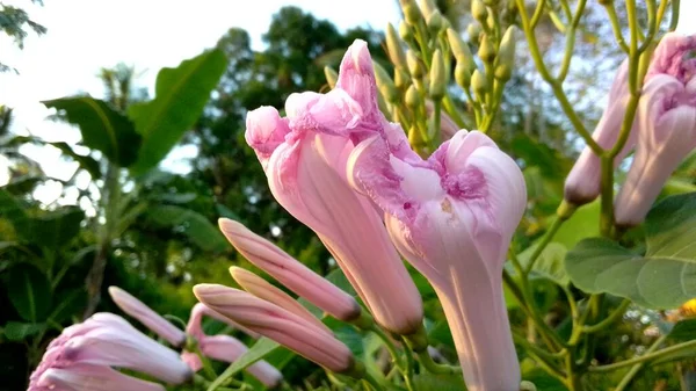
Tell me the distance between the elongated flower tube located at [327, 192] and the flower bud located at [272, 294]. Answer: Roughly 2.1 inches.
Work out whether the elongated flower tube located at [327, 192] or the green flower bud located at [506, 56] is the more distant one. Answer: The green flower bud.
how far away is the flower bud located at [272, 294] from the camera in this shot Answer: Roughly 10.7 inches.
